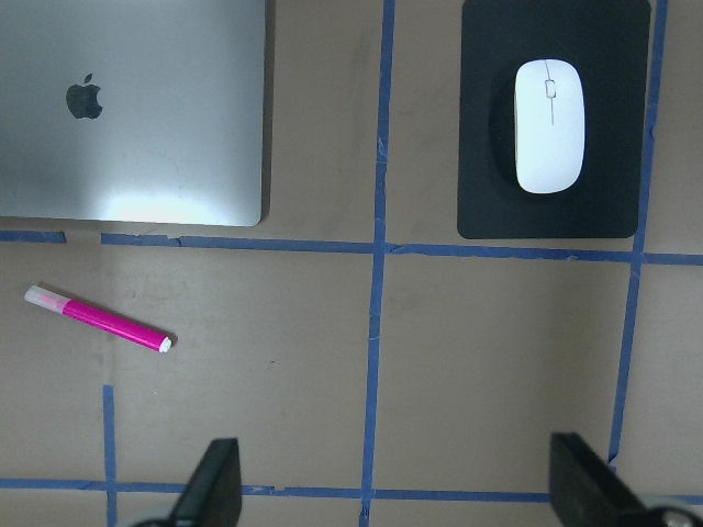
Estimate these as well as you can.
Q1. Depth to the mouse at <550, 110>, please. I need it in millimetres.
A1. Approximately 428mm

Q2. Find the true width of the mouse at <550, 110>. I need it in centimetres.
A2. Approximately 5.9cm

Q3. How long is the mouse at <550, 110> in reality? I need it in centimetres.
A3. Approximately 11.2cm

